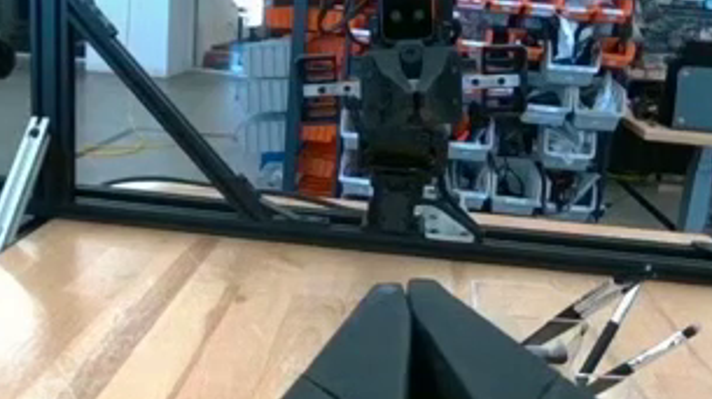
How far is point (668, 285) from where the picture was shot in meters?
0.73

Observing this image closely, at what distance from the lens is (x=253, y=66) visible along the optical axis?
2796mm

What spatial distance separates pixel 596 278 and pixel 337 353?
69.2 cm

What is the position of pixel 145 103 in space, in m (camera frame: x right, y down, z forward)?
(-0.208, -0.095, 0.737)

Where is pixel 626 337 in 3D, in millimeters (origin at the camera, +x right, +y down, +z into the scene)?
(214, 109, 612)

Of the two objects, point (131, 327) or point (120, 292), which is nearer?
point (131, 327)

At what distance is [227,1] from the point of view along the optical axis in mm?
4988

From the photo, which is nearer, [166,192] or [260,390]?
[260,390]

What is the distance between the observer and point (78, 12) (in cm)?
71.5

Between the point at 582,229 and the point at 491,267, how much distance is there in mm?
182

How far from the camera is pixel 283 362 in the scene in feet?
1.72

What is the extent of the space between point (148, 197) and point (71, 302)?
0.802 feet

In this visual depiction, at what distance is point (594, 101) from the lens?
7.121 feet

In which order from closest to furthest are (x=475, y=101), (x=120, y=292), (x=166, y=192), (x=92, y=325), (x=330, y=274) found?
(x=92, y=325)
(x=120, y=292)
(x=330, y=274)
(x=166, y=192)
(x=475, y=101)

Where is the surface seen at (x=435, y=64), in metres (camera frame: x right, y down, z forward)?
(0.062, -0.107, 0.597)

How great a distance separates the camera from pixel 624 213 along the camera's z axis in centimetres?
342.2

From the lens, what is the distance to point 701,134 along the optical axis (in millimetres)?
2119

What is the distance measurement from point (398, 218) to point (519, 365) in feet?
2.26

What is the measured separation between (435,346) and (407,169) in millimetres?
652

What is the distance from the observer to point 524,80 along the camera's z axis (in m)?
2.20

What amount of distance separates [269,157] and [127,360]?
2.33 meters

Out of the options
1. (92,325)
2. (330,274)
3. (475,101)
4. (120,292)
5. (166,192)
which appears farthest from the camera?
(475,101)
